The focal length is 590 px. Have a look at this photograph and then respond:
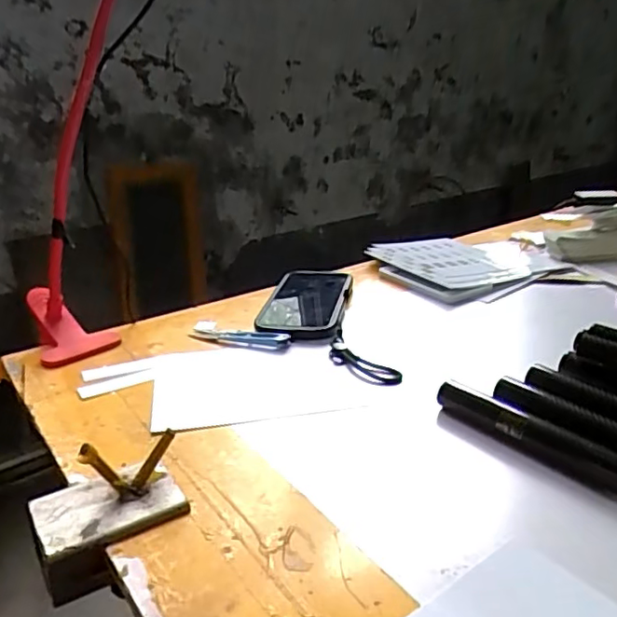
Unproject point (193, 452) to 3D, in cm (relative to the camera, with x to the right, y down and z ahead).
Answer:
(-7.9, 9.9, 40.7)

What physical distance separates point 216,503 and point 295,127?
59.81 inches

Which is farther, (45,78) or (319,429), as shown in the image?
(45,78)

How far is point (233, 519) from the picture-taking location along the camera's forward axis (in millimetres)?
347

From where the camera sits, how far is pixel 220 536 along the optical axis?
1.098ft

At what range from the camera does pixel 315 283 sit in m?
0.664

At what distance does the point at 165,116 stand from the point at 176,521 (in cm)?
142.5

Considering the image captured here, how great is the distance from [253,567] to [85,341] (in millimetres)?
326

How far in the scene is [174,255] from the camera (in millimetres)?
1641

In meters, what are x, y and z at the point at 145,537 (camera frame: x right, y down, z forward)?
(-0.092, 0.130, 0.335)

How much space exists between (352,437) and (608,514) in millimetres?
178

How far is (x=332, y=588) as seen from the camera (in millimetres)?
301

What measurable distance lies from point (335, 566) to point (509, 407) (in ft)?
0.583

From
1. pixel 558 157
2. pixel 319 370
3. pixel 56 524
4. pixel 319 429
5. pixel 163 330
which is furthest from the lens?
pixel 558 157

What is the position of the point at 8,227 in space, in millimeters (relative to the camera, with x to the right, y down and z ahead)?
(-694, -187, 1368)

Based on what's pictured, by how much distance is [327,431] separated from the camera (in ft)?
1.479

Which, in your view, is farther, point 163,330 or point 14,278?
point 14,278

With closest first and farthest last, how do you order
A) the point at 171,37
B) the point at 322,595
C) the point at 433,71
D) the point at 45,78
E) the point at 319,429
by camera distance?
the point at 322,595 → the point at 319,429 → the point at 45,78 → the point at 171,37 → the point at 433,71

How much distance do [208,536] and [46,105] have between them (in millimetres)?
1303

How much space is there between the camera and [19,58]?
1.298 meters

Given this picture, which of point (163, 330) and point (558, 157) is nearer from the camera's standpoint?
point (163, 330)

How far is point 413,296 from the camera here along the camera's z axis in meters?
0.657

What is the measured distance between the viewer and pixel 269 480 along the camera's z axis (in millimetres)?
375
